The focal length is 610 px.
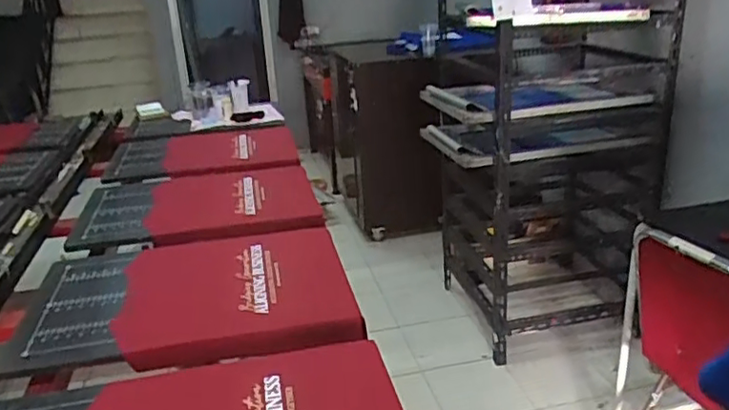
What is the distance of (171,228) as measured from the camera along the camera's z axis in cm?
188.5

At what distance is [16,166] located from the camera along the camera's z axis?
2282mm

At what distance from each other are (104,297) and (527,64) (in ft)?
5.836

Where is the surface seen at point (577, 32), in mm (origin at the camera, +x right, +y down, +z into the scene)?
(844, -682, 2433)

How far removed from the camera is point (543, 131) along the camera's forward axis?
212.9cm

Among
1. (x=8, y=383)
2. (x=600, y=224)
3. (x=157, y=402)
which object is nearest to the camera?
(x=157, y=402)

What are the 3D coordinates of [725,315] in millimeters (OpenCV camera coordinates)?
(842, 257, 1433)

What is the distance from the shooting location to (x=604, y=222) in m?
2.428

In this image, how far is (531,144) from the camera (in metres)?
2.163

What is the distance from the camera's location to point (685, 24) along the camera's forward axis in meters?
2.066

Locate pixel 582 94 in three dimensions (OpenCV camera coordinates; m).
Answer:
(0.759, -0.384, 2.141)

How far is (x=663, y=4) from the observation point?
82.36 inches

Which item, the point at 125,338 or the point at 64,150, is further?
the point at 64,150

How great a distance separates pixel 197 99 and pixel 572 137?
1.619 m

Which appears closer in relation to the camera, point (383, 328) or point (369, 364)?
point (369, 364)

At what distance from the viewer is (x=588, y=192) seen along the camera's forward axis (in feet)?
8.651

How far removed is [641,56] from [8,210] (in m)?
2.076

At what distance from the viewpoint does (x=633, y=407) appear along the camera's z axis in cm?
212.6

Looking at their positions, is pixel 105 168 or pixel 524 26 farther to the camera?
pixel 105 168

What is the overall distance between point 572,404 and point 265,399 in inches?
66.71

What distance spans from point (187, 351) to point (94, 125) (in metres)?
1.792

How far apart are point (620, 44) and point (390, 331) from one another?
144.6 centimetres

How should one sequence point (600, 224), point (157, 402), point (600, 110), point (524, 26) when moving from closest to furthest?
point (157, 402)
point (524, 26)
point (600, 110)
point (600, 224)
